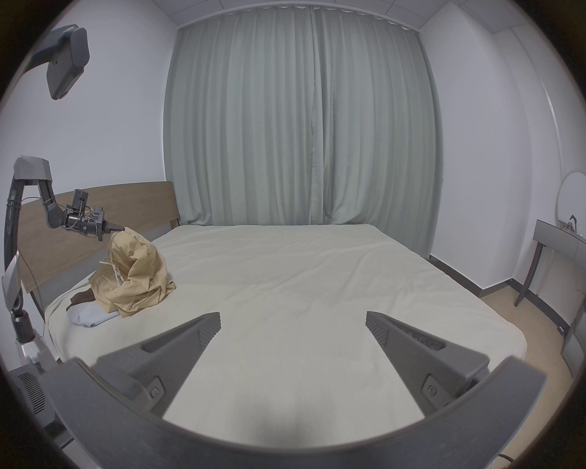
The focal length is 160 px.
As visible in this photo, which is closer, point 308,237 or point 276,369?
point 276,369

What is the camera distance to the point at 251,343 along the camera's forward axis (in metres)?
0.339

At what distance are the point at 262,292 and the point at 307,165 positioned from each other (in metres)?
1.169

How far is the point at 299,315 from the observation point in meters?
0.427

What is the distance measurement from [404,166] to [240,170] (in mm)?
1536

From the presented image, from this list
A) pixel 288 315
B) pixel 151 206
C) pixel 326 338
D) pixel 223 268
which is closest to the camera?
pixel 326 338

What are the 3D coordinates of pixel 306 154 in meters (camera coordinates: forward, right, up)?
(1.295, 0.124, 0.704)

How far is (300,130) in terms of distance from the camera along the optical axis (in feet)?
4.043

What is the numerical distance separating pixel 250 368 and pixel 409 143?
1.896 m

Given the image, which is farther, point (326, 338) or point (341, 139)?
point (341, 139)

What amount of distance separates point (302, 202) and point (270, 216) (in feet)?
1.079

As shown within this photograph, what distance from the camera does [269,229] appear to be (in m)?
1.341

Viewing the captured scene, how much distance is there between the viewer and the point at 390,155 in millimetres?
1216

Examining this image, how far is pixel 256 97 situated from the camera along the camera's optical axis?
1.111m

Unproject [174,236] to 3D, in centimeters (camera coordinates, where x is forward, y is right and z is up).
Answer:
(113.1, -98.2, -1.1)

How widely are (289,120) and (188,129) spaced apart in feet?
3.182

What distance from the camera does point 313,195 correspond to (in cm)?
138.4

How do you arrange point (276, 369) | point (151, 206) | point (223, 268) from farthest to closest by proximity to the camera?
1. point (151, 206)
2. point (223, 268)
3. point (276, 369)

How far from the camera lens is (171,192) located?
1.331m

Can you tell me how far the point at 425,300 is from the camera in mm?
430

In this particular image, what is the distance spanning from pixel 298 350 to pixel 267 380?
0.334 ft

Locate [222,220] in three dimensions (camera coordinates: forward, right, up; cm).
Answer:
(152.4, -70.1, 14.4)

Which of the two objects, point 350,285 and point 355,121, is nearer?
point 350,285
